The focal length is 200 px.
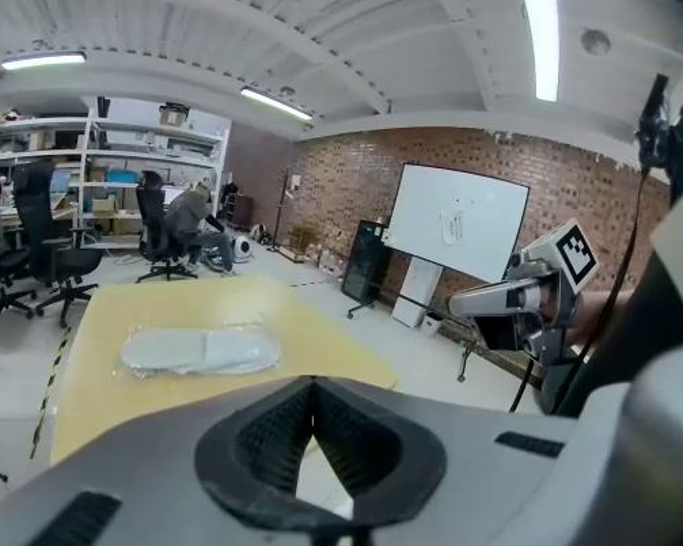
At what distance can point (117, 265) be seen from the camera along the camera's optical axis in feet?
5.273

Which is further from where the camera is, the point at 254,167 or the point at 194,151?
the point at 254,167

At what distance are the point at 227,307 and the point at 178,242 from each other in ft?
5.727

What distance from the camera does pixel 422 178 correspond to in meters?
1.882

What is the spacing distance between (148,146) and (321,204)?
2.965m

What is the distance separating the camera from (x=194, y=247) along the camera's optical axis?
1.832m

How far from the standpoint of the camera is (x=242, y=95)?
2572 mm

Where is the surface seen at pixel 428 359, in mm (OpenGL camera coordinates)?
(832, -798, -1808)

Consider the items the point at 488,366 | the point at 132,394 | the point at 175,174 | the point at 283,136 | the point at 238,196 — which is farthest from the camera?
the point at 238,196

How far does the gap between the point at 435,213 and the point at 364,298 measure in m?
1.285

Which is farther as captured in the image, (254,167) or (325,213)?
(254,167)

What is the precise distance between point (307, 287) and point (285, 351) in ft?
7.594

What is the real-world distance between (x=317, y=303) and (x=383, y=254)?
3.350 feet

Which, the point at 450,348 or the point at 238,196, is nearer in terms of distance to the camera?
the point at 450,348

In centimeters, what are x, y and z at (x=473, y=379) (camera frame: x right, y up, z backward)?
(123.5, -95.5, -163.7)

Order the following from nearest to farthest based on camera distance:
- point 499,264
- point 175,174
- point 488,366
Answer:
point 499,264
point 488,366
point 175,174

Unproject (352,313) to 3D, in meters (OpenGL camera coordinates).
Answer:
(0.121, -0.428, -2.181)

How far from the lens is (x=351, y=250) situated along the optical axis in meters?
2.711

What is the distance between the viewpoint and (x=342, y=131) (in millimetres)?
3191

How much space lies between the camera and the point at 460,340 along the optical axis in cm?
223.3

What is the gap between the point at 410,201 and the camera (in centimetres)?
197.4

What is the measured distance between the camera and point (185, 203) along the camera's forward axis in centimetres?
159.5

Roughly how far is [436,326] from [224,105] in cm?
440.9
